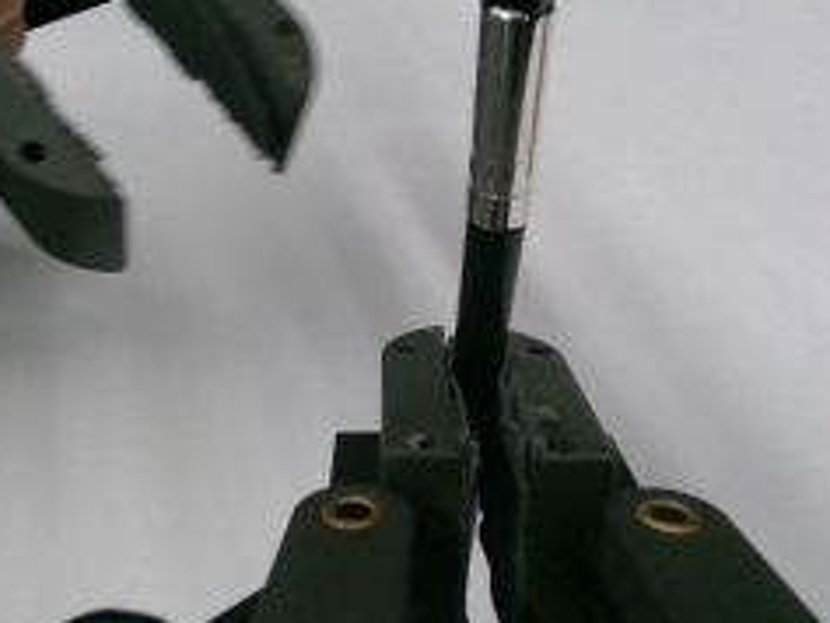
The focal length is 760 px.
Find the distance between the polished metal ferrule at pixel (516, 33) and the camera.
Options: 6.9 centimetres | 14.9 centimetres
6.9 centimetres
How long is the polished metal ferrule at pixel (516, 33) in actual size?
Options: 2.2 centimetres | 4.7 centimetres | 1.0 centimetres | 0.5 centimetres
2.2 centimetres
